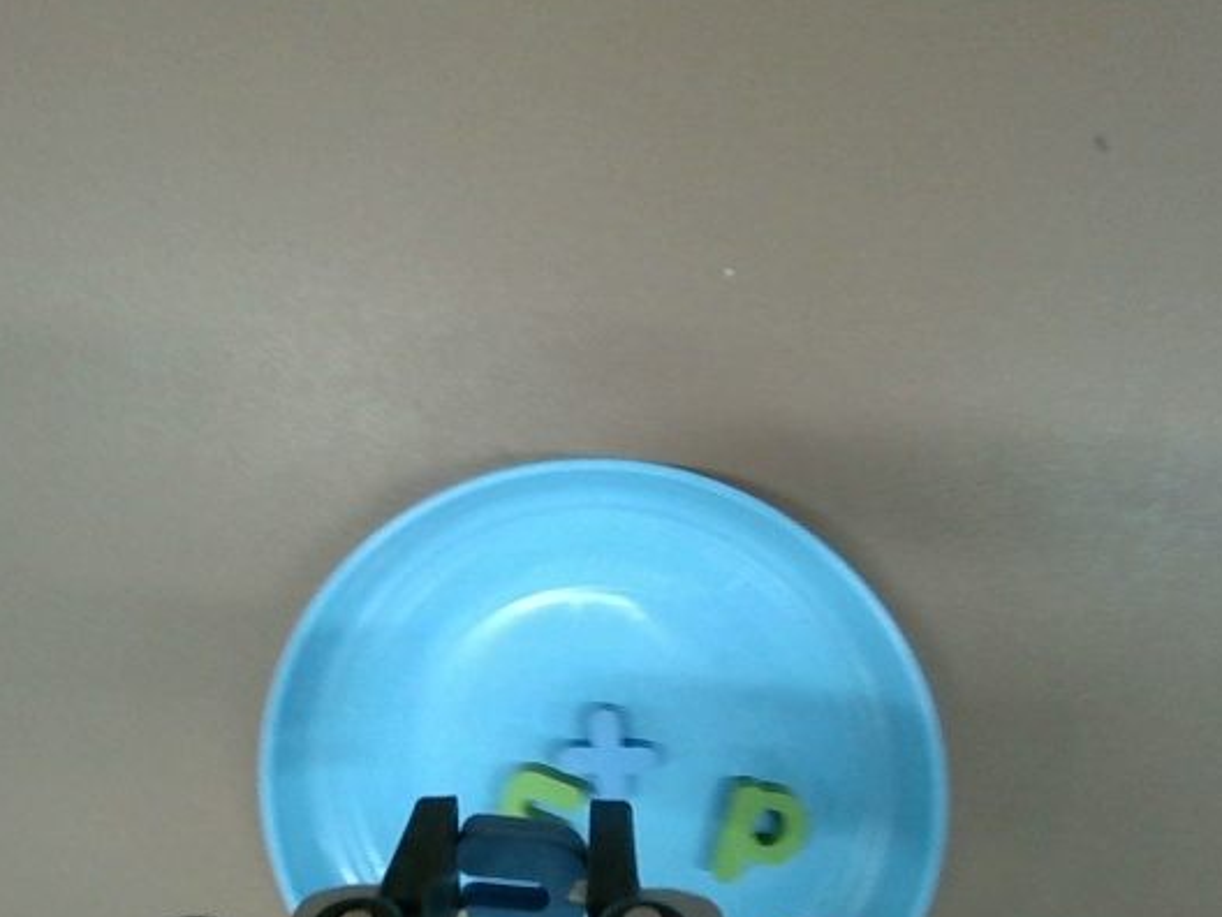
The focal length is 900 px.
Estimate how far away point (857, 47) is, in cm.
25.5
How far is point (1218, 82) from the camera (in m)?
0.248
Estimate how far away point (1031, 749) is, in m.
0.273
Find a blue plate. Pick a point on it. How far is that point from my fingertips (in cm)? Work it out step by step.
Where the fingertips would meet: at (520, 884), depth ≈ 16.4 cm
Blue plate: at (565, 633), depth ≈ 27.6 cm
Ahead = object depth - fingertip depth = 27.6 - 16.4 = 11.2 cm
Right of the fingertips ≈ 0.7 cm
Down from the fingertips ≈ -3.5 cm
Distance = √(ahead² + right² + down²) = √(11.2² + 0.7² + (-3.5)²) = 11.8 cm
